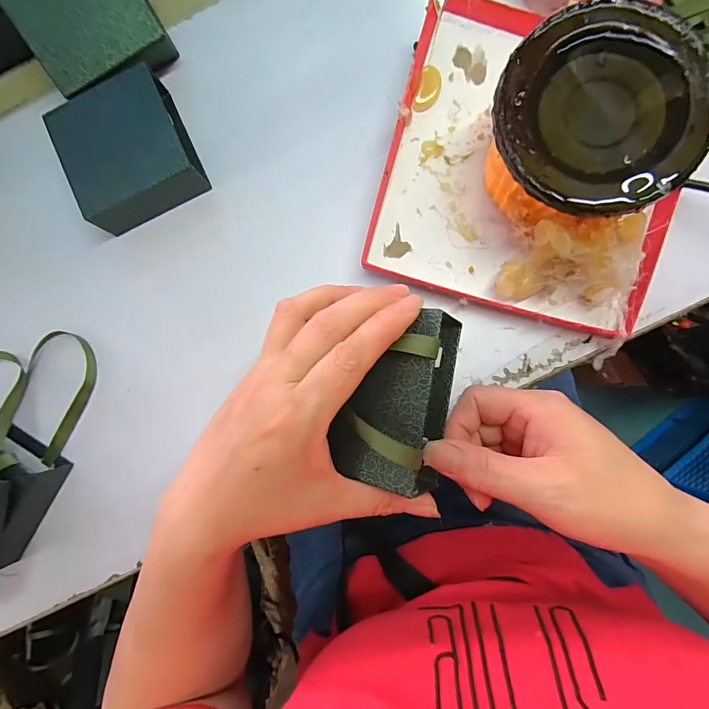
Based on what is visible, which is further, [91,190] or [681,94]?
[91,190]

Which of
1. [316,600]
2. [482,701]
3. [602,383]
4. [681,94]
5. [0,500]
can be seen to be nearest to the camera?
[482,701]

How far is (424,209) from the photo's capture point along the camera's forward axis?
11.70 inches

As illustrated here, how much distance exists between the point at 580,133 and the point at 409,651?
0.990 feet

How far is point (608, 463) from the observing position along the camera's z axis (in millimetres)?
190

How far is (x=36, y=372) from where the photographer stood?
321 millimetres

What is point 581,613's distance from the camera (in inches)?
8.61

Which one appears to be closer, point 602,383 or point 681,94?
point 681,94

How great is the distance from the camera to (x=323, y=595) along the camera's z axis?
1.295 feet

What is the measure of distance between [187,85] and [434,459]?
0.36m

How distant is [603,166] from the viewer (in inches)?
8.67

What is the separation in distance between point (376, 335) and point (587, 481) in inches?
4.75

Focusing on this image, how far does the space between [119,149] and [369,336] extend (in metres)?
0.26

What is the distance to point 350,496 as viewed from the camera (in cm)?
20.3

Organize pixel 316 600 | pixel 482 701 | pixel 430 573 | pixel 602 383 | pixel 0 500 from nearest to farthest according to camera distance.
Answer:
pixel 482 701 → pixel 0 500 → pixel 430 573 → pixel 316 600 → pixel 602 383

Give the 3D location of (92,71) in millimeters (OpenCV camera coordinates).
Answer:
(-202, -219, 304)

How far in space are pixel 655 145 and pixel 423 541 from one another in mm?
333

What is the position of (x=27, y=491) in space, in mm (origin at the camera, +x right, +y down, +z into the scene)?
(-236, 99, 283)

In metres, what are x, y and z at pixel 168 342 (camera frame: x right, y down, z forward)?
(-0.154, -0.010, 0.326)

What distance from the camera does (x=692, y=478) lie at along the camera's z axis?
2.434 feet

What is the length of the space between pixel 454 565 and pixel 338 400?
242mm

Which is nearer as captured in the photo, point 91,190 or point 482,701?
point 482,701

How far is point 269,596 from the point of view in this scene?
565 millimetres
